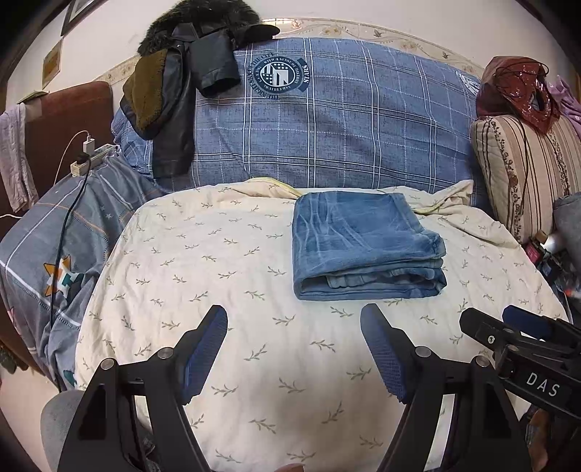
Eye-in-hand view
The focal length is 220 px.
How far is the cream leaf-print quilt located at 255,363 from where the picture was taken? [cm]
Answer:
21.0 centimeters
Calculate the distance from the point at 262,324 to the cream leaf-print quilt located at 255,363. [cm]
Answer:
4.8 centimeters
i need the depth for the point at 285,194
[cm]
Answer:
47.7 centimeters
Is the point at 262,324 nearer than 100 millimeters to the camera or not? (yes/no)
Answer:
No
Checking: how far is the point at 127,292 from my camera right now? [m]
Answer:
0.267 meters
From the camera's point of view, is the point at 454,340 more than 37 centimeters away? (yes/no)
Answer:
No
